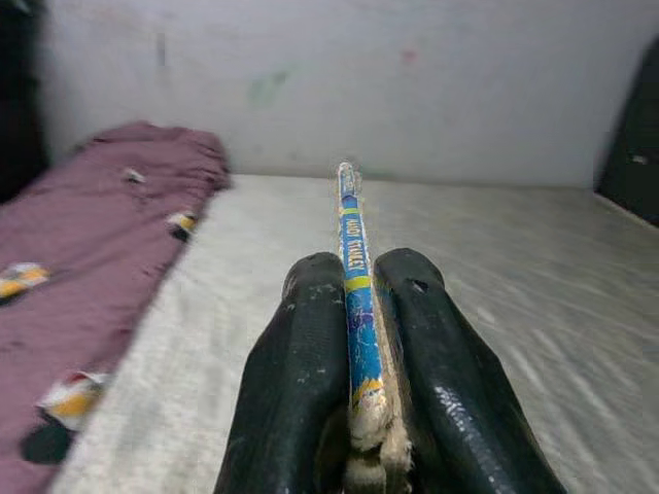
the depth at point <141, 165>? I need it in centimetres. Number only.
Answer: 112.3
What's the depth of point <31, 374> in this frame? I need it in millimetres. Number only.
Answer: 543
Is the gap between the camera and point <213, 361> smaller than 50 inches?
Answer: yes
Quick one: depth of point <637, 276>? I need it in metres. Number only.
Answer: 0.911
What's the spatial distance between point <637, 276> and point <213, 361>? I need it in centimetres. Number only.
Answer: 90.0
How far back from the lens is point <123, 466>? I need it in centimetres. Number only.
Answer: 46.1
